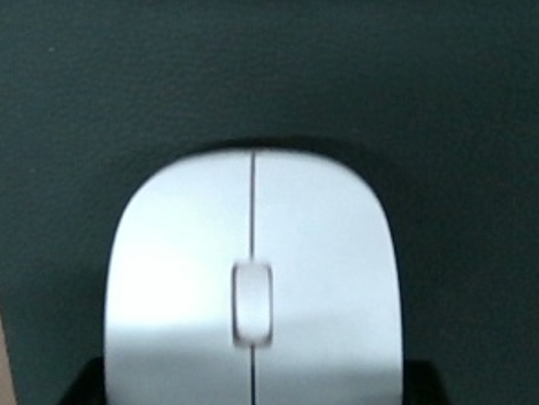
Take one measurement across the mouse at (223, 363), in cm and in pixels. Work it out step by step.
True size ≈ 5.8 cm
Edge pixels: (105, 363), (402, 363)
Size in the image = 402 − 105 = 297 px
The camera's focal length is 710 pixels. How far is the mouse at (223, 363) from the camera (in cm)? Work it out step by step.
Distance from the camera = focal length × true size ÷ size in the image = 710 × 5.8 ÷ 297 = 13.9 cm
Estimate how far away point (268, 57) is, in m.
0.147
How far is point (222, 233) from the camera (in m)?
0.138
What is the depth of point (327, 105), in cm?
15.0
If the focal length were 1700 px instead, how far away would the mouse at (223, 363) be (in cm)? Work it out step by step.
Distance from the camera = focal length × true size ÷ size in the image = 1700 × 5.8 ÷ 297 = 33.2 cm
